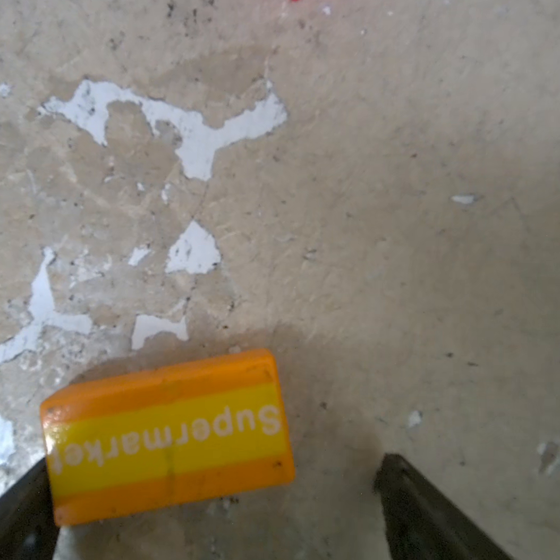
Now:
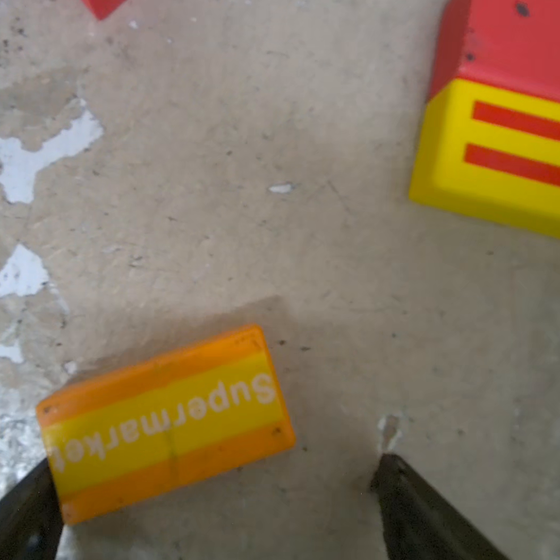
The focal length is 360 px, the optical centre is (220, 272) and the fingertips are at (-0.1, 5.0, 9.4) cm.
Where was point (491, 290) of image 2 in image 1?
out of view
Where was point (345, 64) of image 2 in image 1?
[540, 79]
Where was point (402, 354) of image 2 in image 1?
out of view
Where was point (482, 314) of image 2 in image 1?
out of view
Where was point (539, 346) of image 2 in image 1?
out of view
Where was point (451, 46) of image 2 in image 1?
out of view
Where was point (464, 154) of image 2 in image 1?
out of view
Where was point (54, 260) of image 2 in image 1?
[227, 241]
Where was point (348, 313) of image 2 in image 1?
[518, 334]
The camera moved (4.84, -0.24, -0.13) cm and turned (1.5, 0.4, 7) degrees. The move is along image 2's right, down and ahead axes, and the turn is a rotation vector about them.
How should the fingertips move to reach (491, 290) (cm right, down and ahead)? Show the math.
In image 1: out of view, so can't triangulate
Estimated depth ≈ 10.3 cm
Right of the camera = (x - centre x) × depth / focal length = (491 - 220) × 10.3 / 360 = 7.8 cm
Down from the camera = (y - centre y) × depth / focal length = (290 - 272) × 10.3 / 360 = 0.5 cm
Offset = (right, down, depth) - fingertips = (7.8, 0.5, 10.3) - (-0.1, 5.0, 9.4) = (7.9, -4.5, 0.9) cm
Between the fingers? no
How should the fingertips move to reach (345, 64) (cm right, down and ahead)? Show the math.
In image 1: (540, 79)
Lens distortion: small
Without the rotation = (540, 79) rotated by (-1.5, -0.4, -7) degrees = (506, 56)
Shift in x = 506 - 345 = 161 px
Pixels from centre = 506 - 220 = 286 px
Depth = (focal length × move right - pixels from centre × move ahead) / shift = (360 × 4.84 - 286 × (-0.13)) / 161 = (1742.4 - (-37.18)) / 161 = 1779.58 / 161 = 11.1 cm
Right of the camera ≈ 3.9 cm
Down from the camera ≈ -6.0 cm
Offset = (right, down, depth) - fingertips = (3.9, -6.0, 11.1) - (-0.1, 5.0, 9.4) = (4.0, -11.0, 1.7) cm
Between the fingers? no
